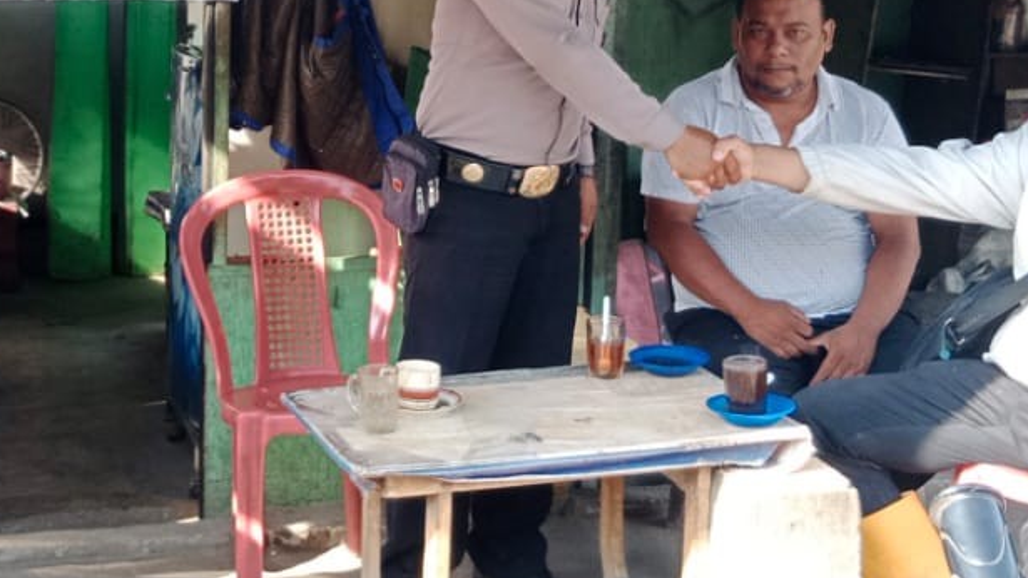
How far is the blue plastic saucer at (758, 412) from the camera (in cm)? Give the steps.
Opposite edges: (709, 409), (797, 404)
True size ~ 19.2 cm
Apparent size = sqrt((797 - 709)**2 + (409 - 404)**2) = 88 px
Focal length ~ 1860 px
Distance from the camera = focal length * true size / apparent size = 1860 * 19.2 / 88 = 405.8 cm
